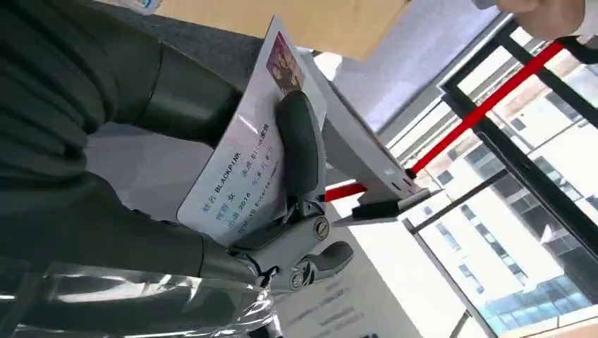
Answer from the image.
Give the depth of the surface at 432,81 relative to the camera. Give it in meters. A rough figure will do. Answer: 3.39
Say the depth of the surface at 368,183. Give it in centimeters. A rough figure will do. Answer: 129
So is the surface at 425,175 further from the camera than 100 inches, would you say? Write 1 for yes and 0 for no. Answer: 1
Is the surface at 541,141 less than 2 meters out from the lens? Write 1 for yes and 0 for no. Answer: 0
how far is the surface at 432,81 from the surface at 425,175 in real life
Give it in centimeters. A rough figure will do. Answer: 120
